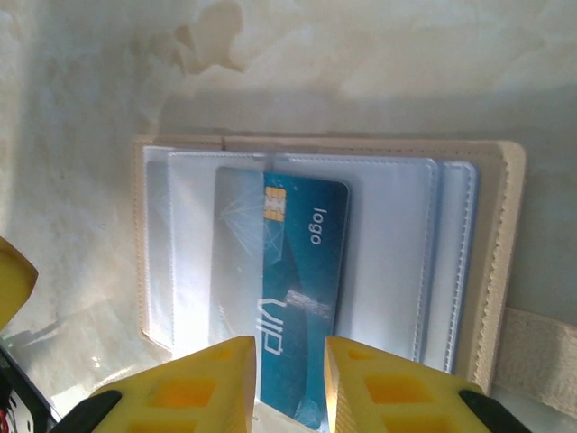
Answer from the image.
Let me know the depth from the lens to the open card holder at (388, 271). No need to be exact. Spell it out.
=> One hundred six millimetres
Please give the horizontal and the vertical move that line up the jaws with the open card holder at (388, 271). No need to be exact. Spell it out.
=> Twenty-nine millimetres to the right, then thirteen millimetres up
